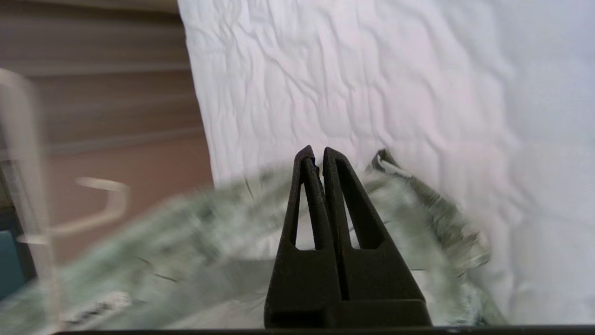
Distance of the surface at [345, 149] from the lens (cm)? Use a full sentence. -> The surface at [345, 149] lies at roughly 40.7 cm from the camera.
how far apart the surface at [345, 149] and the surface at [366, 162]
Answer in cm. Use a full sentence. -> The surface at [345, 149] and the surface at [366, 162] sit about 4.0 cm from each other.
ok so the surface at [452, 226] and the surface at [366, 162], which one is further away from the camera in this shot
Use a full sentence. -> Of the surface at [452, 226] and the surface at [366, 162], the one sitting further away is the surface at [366, 162].
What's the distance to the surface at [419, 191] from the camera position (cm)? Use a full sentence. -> From the lens, the surface at [419, 191] is about 31.0 cm away.
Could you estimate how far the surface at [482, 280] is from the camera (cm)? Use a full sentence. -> The surface at [482, 280] has a depth from the camera of 29.3 cm.
